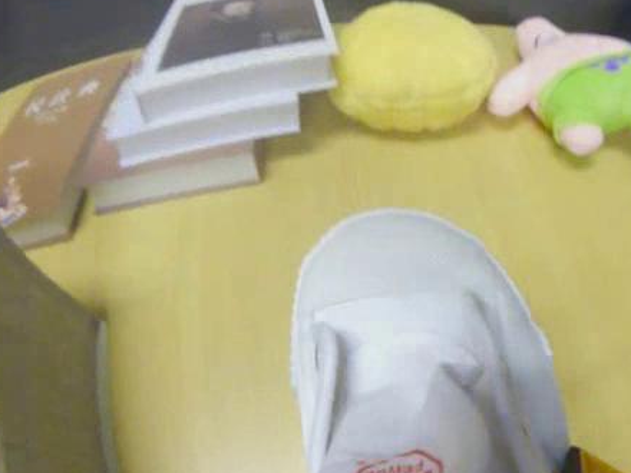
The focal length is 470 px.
A straight line from the surface at (590,17) to the surface at (379,48) would be 562 mm long.
The image puts the surface at (465,55) at a depth of 415 mm.
The range from the camera to the surface at (590,17) is 686 mm.
The difference in camera distance, the surface at (476,96) minus the surface at (214,435), is 122 mm.
The surface at (204,126) lies at roughly 408 mm from the camera.
The surface at (187,194) appears at a camera distance of 444 mm.
The camera is separated from the surface at (379,48) by 419 mm.
